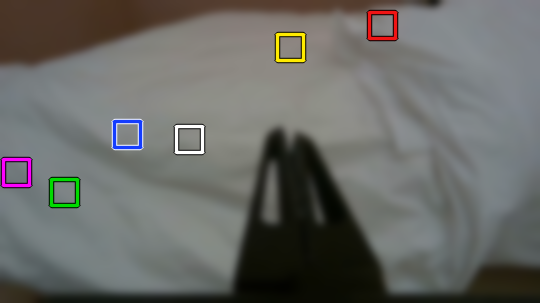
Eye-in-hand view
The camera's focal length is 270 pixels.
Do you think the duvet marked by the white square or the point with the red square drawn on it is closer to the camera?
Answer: The duvet marked by the white square.
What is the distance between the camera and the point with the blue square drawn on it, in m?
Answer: Around 0.41 metres.
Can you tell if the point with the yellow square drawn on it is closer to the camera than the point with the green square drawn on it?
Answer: No.
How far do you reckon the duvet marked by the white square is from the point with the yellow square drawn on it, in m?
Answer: Around 0.47 metres.
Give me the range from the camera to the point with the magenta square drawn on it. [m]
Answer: Around 0.40 metres.
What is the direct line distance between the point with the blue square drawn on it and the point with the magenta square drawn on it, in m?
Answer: Around 0.17 metres.
